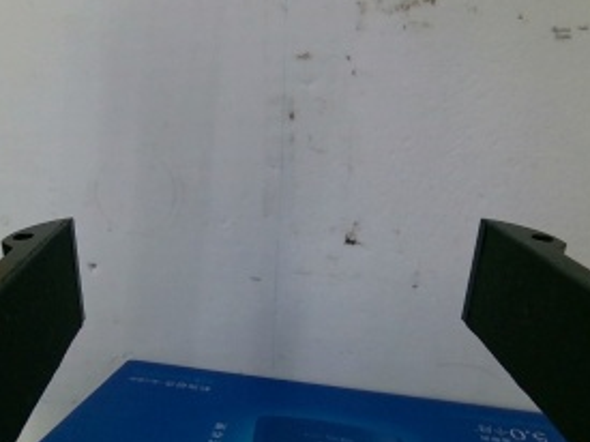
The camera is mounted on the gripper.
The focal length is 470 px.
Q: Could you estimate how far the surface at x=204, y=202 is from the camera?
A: ~26 centimetres
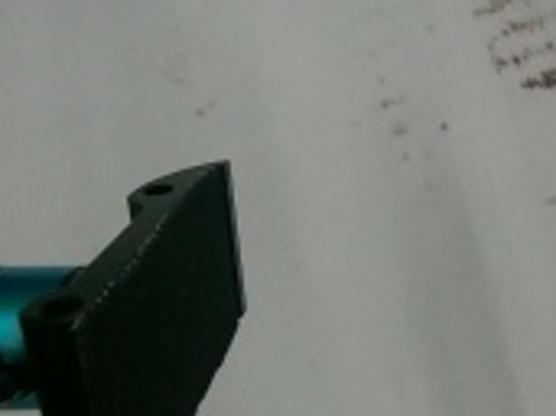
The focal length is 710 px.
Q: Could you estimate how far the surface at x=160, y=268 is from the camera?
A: ~8 centimetres
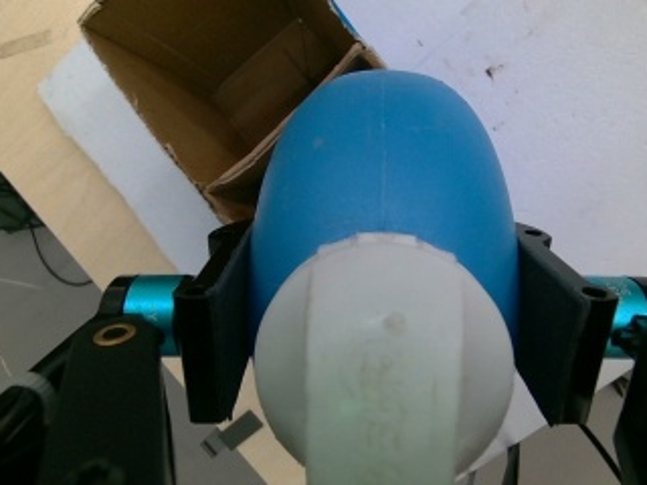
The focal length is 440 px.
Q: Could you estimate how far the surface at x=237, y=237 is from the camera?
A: ~10 centimetres
